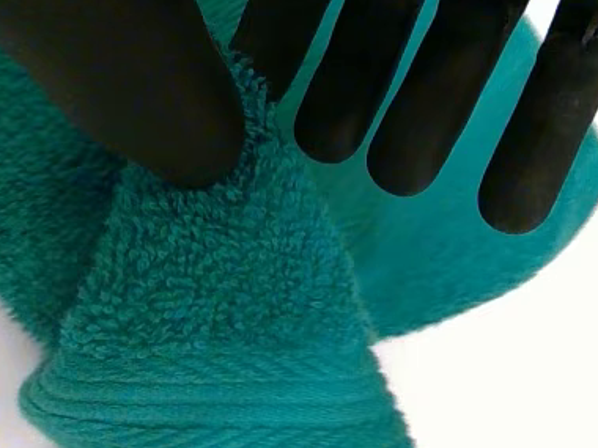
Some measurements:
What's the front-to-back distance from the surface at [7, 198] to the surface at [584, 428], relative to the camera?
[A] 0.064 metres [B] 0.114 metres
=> B
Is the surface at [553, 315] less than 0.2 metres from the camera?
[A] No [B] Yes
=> A
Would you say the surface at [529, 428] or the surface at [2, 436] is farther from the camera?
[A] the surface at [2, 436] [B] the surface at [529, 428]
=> B
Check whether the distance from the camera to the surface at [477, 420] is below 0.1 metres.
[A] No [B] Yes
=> A
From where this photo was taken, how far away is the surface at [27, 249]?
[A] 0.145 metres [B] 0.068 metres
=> A
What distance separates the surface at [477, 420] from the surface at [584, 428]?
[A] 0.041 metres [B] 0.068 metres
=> B
